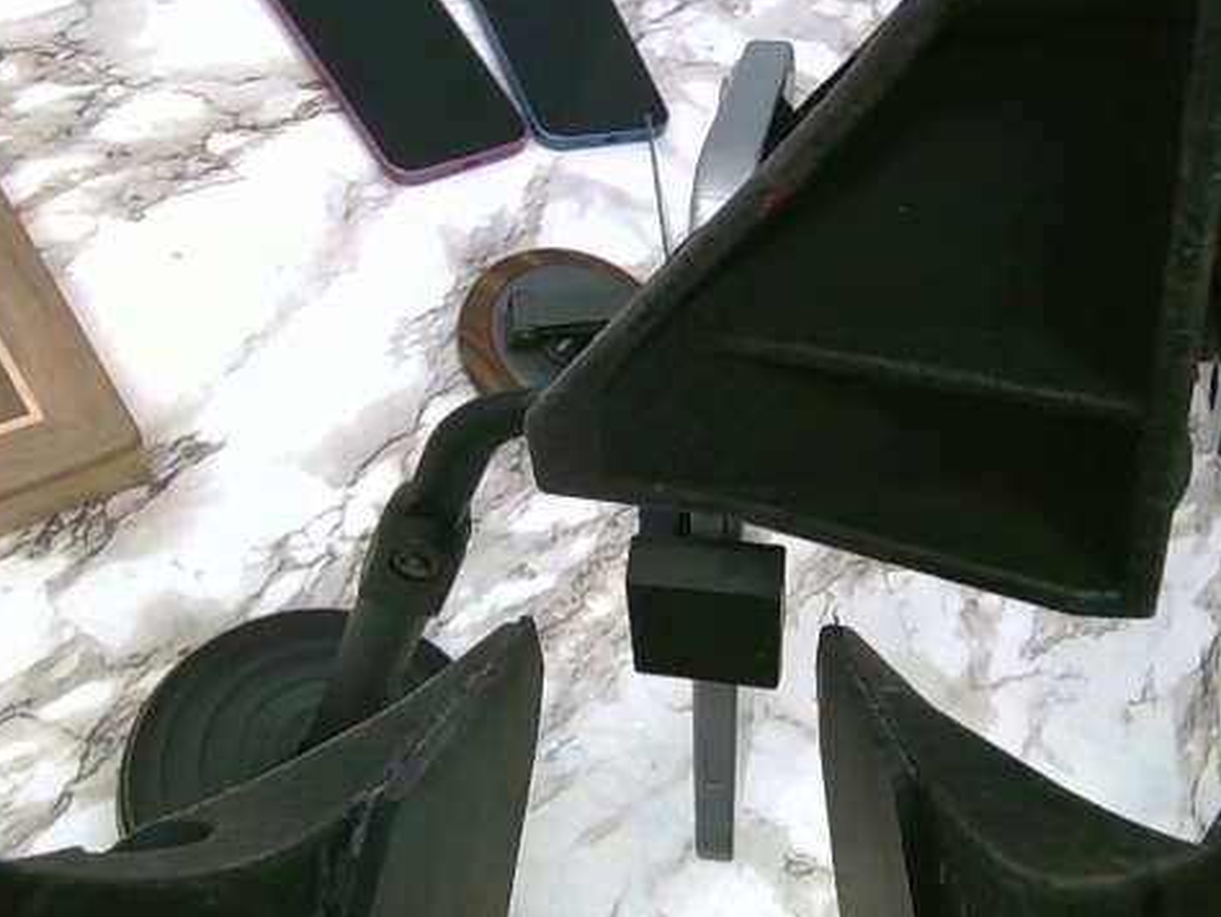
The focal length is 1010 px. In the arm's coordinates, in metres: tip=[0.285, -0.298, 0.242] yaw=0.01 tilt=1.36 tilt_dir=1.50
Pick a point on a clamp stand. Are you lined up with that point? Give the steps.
Clamp stand: pixel (276, 686)
Where the gripper would land if it went straight down: (675, 653)
Error right in the picture: about -0.068 m
Error up in the picture: about 0.048 m (measured parallel to the ground, though from here the point appears below the landing spot)
Picture right, in the arm's axes = (cos(yaw), sin(yaw)) = (cos(0.01), sin(0.01)) = (1.000, 0.010)
Picture up, in the arm's axes = (-sin(yaw), cos(yaw)) = (-0.010, 1.000)
Move = error right * picture right + error up * picture up = -0.068 * (1.000, 0.010) + 0.048 * (-0.010, 1.000) = (-0.068, 0.047) m
Goal = tip + move = (0.285, -0.298) + (-0.068, 0.047) = (0.217, -0.251) m
Length of the move = sqrt((-0.068)^2 + 0.047^2) = 0.083 m
Lined up (within 0.02 m)? 0.083 >= 0.02, so no
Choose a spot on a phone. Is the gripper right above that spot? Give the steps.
Phone: pixel (361, 11)
Where the gripper would land if it went straight down: (675, 653)
Error right in the picture: about -0.091 m
Error up in the picture: about 0.360 m
Picture right, in the arm's axes = (cos(yaw), sin(yaw)) = (cos(0.01), sin(0.01)) = (1.000, 0.010)
Picture up, in the arm's axes = (-sin(yaw), cos(yaw)) = (-0.010, 1.000)
Move = error right * picture right + error up * picture up = -0.091 * (1.000, 0.010) + 0.360 * (-0.010, 1.000) = (-0.095, 0.359) m
Goal = tip + move = (0.285, -0.298) + (-0.095, 0.359) = (0.190, 0.061) m
Length of the move = sqrt((-0.095)^2 + 0.359^2) = 0.371 m
Lined up (within 0.02 m)? 0.371 >= 0.02, so no
